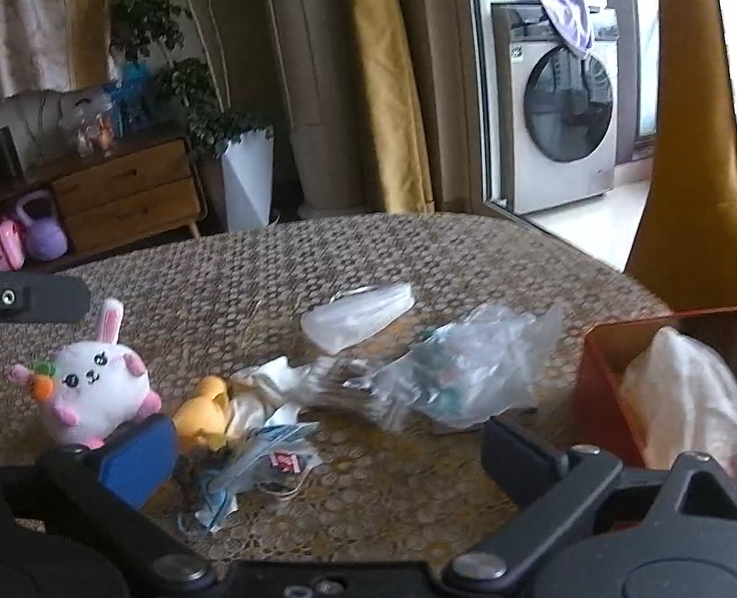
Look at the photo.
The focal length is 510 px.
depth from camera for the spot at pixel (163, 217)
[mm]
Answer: I'd estimate 1720 mm.
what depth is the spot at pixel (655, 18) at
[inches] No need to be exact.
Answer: Close to 74 in.
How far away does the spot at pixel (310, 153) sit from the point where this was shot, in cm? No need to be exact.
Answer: Estimated at 183 cm.
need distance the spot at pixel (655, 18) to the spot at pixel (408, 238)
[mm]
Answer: Approximately 2192 mm.
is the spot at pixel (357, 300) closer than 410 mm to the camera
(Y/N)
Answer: N
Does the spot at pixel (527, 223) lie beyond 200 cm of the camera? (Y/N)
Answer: N
